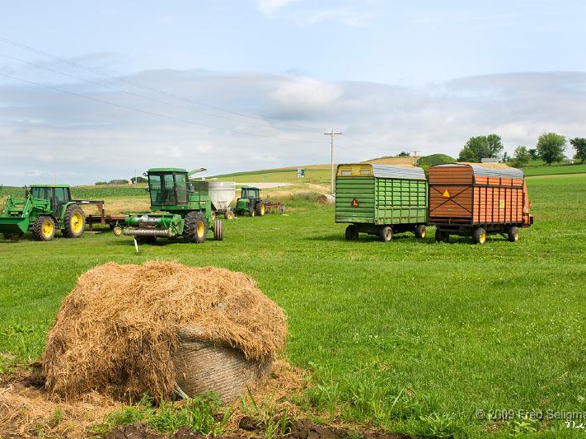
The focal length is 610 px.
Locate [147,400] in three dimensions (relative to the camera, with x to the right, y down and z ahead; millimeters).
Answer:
(-1402, 1744, 5888)

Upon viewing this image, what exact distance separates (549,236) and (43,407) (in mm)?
22493

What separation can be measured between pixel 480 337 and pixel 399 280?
4.80 metres

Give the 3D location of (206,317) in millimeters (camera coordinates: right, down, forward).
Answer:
(-831, 942, 5869)

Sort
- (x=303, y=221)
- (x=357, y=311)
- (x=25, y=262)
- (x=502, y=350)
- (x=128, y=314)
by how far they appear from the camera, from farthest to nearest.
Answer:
(x=303, y=221) → (x=25, y=262) → (x=357, y=311) → (x=502, y=350) → (x=128, y=314)

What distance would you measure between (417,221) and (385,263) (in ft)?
33.8

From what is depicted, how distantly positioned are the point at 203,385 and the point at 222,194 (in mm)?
36560

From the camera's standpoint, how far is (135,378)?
5937 mm

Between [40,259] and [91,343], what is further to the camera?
[40,259]

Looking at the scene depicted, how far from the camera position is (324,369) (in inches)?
268

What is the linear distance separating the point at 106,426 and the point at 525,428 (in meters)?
3.60

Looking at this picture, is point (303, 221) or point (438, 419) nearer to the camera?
point (438, 419)

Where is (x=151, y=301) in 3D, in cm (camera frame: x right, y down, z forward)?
(-141, 81, 608)

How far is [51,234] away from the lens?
91.3 feet

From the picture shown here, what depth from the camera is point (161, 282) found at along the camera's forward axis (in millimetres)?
6321

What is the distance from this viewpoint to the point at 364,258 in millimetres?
18539

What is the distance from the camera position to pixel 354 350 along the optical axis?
301 inches

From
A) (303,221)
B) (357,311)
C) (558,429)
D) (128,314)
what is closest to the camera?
(558,429)

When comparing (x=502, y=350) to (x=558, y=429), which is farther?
(x=502, y=350)

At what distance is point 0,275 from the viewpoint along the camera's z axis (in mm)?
14608

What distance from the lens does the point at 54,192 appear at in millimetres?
29292

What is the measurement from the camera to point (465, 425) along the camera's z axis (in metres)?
5.14

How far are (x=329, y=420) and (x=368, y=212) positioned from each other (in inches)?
742
